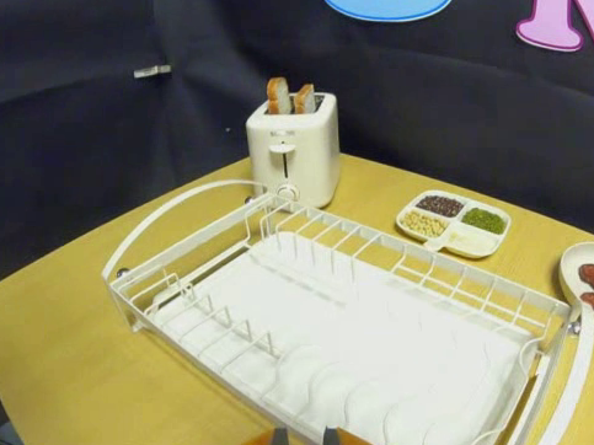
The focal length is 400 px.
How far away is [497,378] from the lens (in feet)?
1.025

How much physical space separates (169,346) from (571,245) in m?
0.578

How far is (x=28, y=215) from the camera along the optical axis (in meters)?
0.801

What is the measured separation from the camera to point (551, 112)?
58.6 centimetres

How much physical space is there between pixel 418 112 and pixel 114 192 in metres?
0.740

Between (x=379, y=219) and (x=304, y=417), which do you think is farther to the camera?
(x=379, y=219)

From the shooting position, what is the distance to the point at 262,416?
0.304m

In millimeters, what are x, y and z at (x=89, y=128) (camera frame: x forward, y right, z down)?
(850, -491, -271)

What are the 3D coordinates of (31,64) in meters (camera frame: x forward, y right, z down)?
(0.689, -0.587, -0.428)

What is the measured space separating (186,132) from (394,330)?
855mm

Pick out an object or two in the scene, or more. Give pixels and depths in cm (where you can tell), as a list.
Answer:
- white toaster (293, 144): 54.7 cm
- white wire dish rack (351, 330)

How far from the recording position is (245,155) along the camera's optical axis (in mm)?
1051

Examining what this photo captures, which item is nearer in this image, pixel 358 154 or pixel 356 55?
pixel 356 55

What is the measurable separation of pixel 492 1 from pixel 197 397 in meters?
0.795

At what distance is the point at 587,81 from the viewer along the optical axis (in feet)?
1.688

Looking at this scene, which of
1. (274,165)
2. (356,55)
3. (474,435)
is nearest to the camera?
(474,435)

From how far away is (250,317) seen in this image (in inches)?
16.26

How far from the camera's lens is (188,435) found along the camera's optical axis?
28.7 cm
